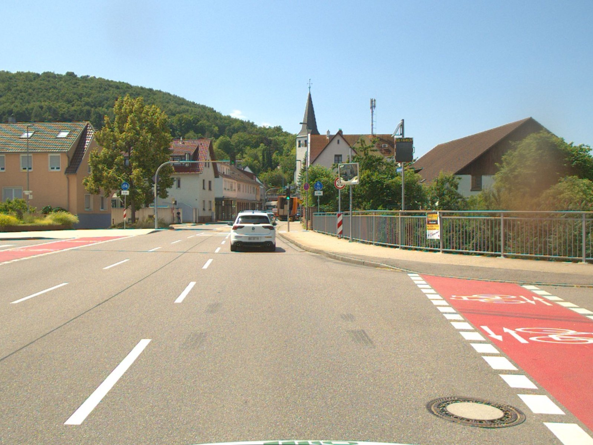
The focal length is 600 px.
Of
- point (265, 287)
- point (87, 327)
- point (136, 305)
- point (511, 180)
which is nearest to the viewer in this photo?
point (87, 327)

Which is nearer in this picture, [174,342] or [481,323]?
[174,342]

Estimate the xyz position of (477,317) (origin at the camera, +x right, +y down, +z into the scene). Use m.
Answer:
(2.77, 1.38, 9.25)

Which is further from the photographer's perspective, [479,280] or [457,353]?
[479,280]

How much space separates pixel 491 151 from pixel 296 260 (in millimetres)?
43410

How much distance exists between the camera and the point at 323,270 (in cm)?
1561

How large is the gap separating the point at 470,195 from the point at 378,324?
50974 mm

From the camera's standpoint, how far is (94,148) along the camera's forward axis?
56.1 metres

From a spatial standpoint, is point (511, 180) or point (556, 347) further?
point (511, 180)

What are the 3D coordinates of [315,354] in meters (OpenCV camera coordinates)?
(0.22, 1.41, 6.72)

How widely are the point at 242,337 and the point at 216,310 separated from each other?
2.07 meters

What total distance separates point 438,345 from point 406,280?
6.36 meters

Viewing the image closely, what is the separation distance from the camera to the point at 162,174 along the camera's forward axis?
167 ft

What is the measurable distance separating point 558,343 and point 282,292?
5366 millimetres

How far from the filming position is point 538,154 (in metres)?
41.7

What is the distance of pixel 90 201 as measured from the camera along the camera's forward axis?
56003 mm

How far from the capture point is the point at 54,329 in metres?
7.84

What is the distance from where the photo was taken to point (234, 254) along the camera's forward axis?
69.4ft

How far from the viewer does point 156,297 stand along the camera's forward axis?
35.6 ft

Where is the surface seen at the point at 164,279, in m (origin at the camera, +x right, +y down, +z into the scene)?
(-3.02, 1.24, 13.65)

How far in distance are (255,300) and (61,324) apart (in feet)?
11.4

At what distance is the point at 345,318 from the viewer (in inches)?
351

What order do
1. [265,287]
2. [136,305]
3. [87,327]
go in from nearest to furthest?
[87,327], [136,305], [265,287]
